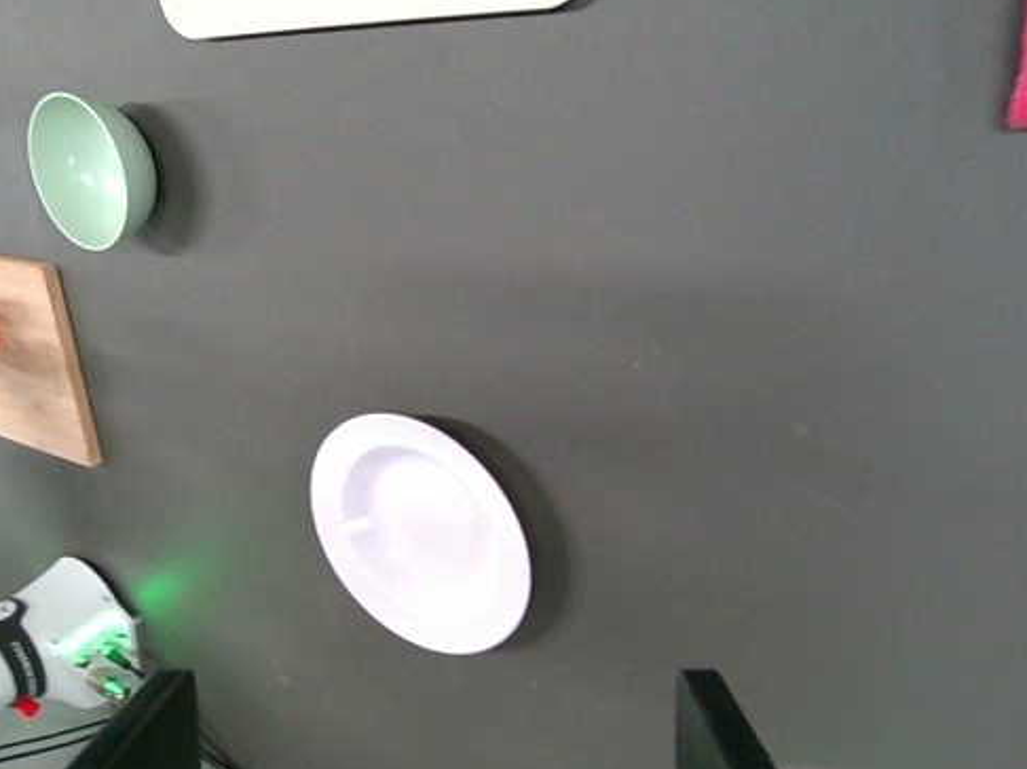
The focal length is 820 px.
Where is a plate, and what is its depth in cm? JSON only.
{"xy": [415, 522], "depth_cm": 70.4}
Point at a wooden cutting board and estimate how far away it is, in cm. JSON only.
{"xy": [26, 394], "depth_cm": 98.5}
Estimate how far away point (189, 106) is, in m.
0.687
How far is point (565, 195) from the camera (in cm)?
53.2
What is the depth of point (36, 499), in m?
1.097
